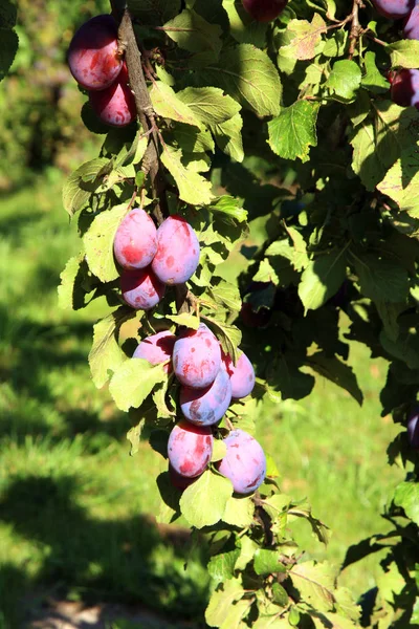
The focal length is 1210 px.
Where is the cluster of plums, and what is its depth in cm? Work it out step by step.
Location: (206, 407)
Edges: (183, 331), (238, 493)
Size in the image = √((238 - 183)² + (493 - 331)²) = 171 px
Physical size ≈ 11.5 cm
Depth = focal length × physical size / size in the image = 1210 × 11.5 / 171 = 81.4 cm
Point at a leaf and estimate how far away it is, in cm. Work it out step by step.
Location: (104, 243)
Edges: (101, 281), (108, 210)
Size in the image = √((108 - 101)² + (281 - 210)²) = 71 px
Physical size ≈ 4.6 cm
Depth = focal length × physical size / size in the image = 1210 × 4.6 / 71 = 78.4 cm
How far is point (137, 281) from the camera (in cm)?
79.2
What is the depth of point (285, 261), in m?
1.018
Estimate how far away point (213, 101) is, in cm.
80.9
